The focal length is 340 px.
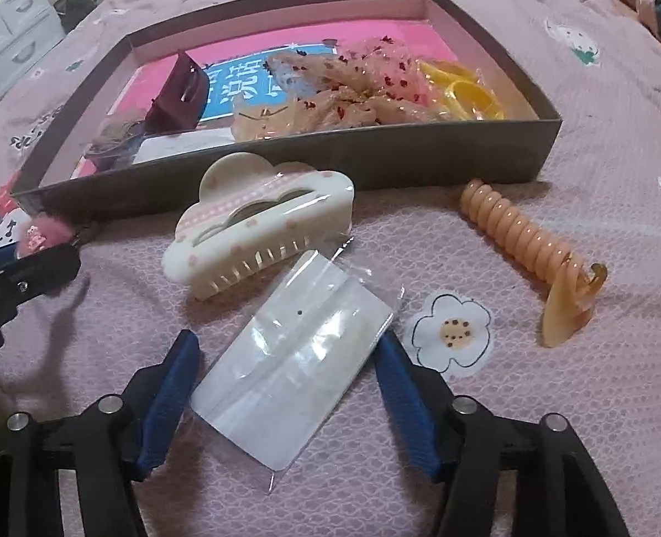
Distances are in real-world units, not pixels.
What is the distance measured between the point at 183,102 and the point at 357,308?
0.542ft

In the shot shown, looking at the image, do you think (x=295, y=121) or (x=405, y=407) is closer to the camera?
(x=405, y=407)

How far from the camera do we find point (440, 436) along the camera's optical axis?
0.071m

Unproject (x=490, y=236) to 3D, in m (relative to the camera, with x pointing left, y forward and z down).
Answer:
(-0.068, 0.132, -0.013)

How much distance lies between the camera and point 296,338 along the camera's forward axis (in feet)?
0.350

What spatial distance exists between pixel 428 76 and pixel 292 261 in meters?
0.129

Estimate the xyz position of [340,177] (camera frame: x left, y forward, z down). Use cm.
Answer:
(-0.4, 12.3, -3.4)

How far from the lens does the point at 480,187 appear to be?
0.439 ft

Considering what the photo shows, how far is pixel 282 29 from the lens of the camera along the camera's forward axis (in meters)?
0.256

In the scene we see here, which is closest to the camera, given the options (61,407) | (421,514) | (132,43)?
(421,514)

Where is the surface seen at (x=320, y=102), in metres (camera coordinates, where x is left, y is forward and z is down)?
(0.003, 0.140, -0.075)

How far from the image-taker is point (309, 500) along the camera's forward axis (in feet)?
0.295

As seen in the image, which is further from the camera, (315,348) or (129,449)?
(315,348)

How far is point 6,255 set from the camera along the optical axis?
0.400 feet

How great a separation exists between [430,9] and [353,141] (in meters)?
0.228

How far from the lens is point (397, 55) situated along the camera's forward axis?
0.166m

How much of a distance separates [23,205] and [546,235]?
0.877ft

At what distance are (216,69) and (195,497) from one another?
0.914 feet

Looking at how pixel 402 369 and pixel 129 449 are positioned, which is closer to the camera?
pixel 129 449

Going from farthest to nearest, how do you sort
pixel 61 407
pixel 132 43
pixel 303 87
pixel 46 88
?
pixel 46 88 > pixel 132 43 > pixel 303 87 > pixel 61 407

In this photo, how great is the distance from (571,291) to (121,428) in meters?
0.145

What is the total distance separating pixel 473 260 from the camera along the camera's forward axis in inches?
5.07

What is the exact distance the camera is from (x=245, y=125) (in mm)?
142
